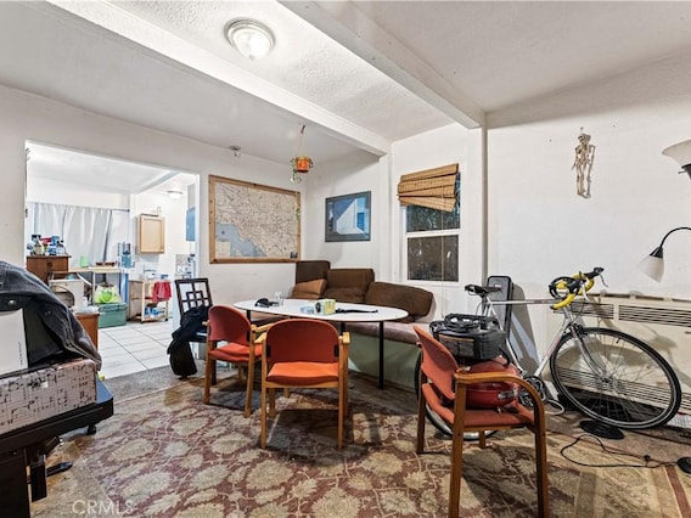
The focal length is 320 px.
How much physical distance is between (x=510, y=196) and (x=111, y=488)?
11.9 ft

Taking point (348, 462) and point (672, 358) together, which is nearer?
point (348, 462)

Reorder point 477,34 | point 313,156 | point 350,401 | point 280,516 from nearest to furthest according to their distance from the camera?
point 280,516 → point 477,34 → point 350,401 → point 313,156

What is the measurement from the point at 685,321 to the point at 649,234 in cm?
65

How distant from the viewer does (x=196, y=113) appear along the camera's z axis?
3.16m

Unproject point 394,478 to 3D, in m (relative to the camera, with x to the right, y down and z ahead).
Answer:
(0.26, 1.19, 1.76)

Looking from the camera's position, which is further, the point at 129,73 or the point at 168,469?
the point at 129,73

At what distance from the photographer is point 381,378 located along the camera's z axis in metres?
3.06

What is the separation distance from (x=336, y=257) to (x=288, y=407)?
249 cm

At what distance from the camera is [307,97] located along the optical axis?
2.90m

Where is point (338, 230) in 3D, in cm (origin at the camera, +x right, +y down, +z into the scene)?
(-10, -42, 471)

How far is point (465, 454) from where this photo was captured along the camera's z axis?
2008mm

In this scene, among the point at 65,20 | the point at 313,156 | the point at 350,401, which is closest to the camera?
the point at 65,20

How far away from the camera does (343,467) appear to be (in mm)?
1844

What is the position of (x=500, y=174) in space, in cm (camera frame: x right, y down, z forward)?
(151, -83, 321)

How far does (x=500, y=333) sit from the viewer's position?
5.72 ft

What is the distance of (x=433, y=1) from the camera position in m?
1.84

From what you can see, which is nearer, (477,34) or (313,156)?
(477,34)

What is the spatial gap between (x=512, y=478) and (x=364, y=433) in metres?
0.89

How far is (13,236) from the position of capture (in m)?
2.68

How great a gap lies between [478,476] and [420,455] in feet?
1.07

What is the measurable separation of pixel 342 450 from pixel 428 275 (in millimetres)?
2255

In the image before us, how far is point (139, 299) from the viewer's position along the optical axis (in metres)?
6.21
